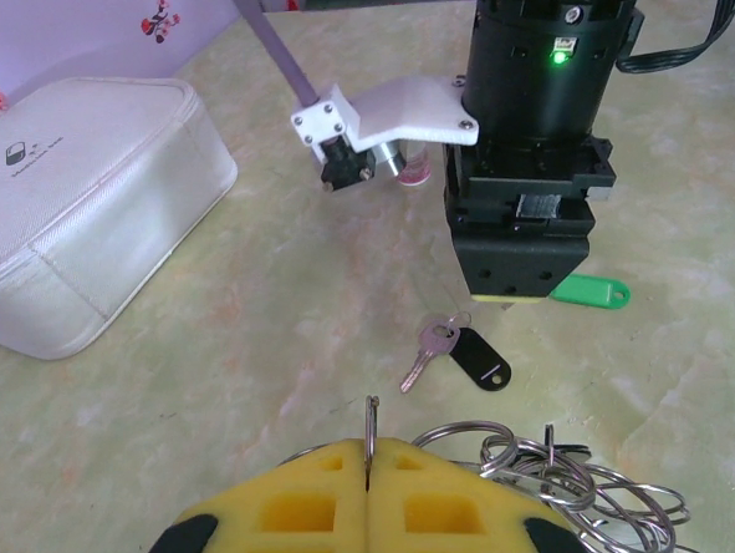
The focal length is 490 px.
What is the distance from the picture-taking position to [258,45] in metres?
0.70

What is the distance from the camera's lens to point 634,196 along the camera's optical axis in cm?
35.1

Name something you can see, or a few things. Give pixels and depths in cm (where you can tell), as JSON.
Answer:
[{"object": "dark-tagged key", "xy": [455, 351], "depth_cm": 29.9}, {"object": "thin grey keyring", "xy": [371, 415]}]

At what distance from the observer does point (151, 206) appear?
0.40 metres

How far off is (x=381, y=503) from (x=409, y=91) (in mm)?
187

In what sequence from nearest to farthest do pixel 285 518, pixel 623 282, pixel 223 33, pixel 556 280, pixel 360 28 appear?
pixel 285 518 < pixel 556 280 < pixel 623 282 < pixel 360 28 < pixel 223 33

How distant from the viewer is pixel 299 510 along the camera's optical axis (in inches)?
2.82

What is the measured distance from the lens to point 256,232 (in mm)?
422

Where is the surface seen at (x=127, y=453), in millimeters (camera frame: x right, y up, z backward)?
(-154, -113, -308)

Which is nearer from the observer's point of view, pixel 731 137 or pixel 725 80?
pixel 731 137

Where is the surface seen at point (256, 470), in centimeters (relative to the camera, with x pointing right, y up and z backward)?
(-6.4, -11.2, -28.1)

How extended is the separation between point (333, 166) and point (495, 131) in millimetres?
70

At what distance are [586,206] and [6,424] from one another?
1.326 ft

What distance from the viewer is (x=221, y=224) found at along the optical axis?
1.448 ft

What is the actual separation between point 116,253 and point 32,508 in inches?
7.13

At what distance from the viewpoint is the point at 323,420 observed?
0.961 ft

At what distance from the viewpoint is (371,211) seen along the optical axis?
0.41 m
